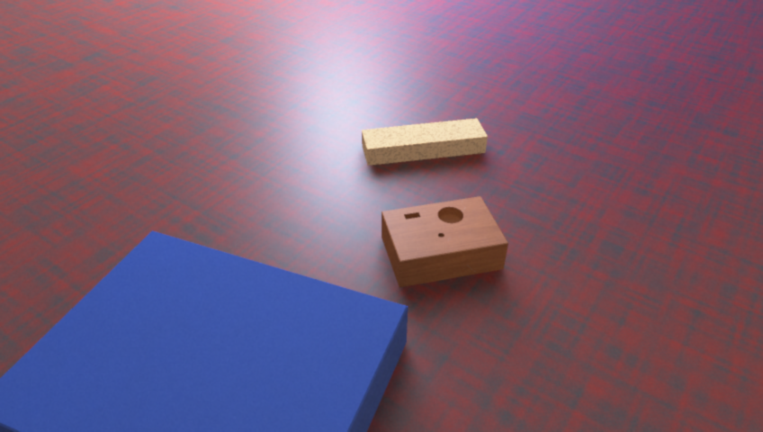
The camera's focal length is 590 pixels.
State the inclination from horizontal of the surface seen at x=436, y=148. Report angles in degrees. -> 90 deg
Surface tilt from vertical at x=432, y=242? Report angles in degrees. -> 90 deg
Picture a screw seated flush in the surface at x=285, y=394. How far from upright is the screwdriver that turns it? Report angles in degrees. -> 0 deg
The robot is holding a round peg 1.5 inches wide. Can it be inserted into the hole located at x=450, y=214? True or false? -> false
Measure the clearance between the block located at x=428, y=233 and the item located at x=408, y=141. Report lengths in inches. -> 3.2 inches
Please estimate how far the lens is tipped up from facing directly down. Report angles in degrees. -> 50 deg
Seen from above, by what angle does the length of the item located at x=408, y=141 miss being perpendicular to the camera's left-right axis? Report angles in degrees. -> 80 deg
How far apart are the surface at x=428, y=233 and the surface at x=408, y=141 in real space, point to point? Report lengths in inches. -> 4.6 inches
